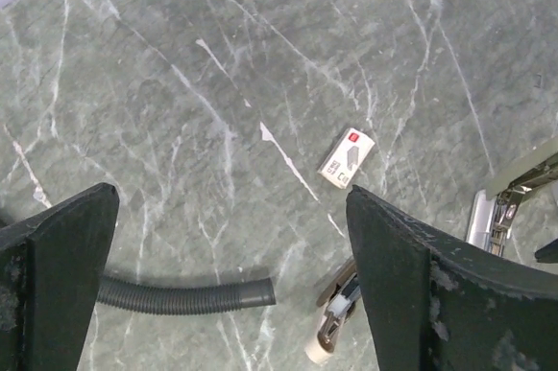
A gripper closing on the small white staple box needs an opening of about 0.029 meters.
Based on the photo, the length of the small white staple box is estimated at 0.057 meters.
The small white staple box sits 0.397 meters from the camera.
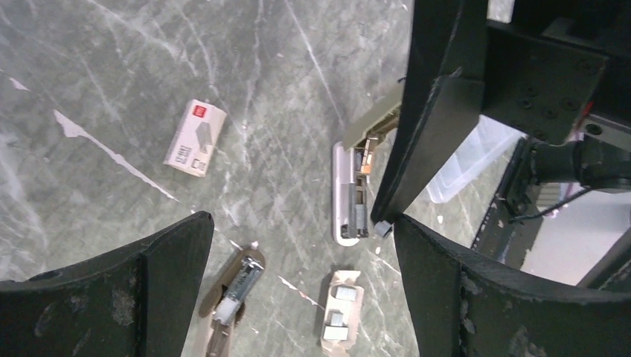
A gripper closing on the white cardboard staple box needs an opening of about 0.030 meters.
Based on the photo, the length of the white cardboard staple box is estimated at 0.056 meters.
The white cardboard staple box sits 0.242 meters from the camera.
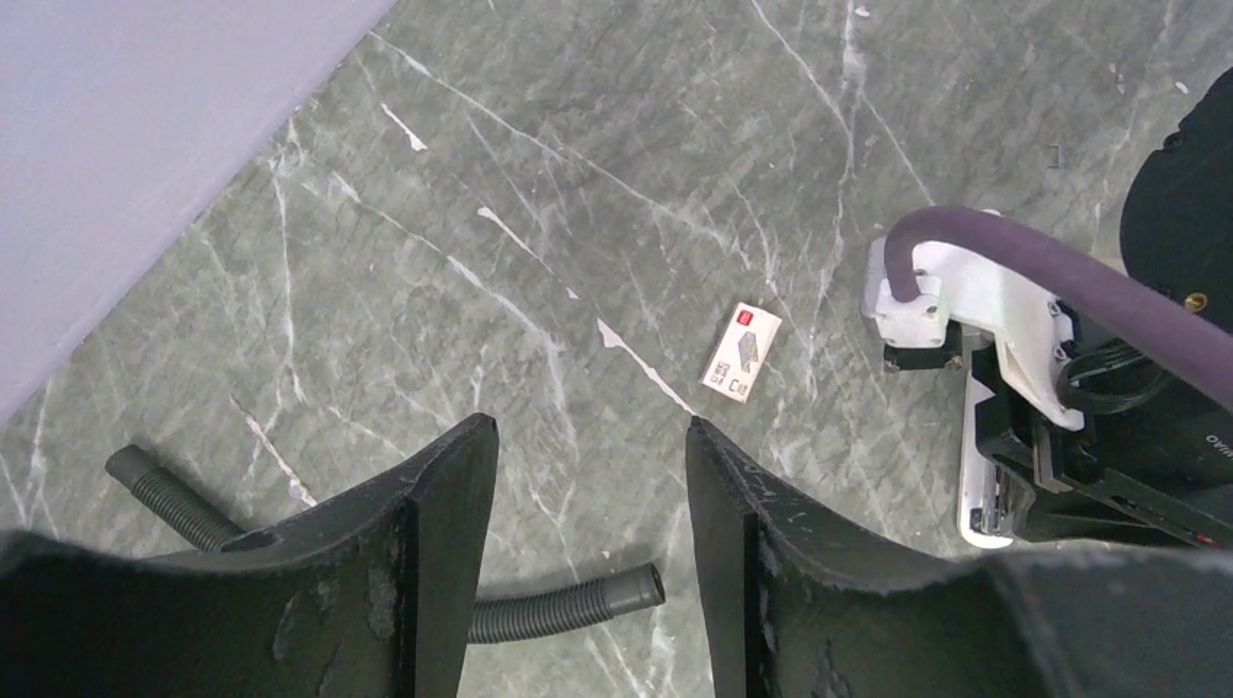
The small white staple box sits 0.370 meters from the camera.
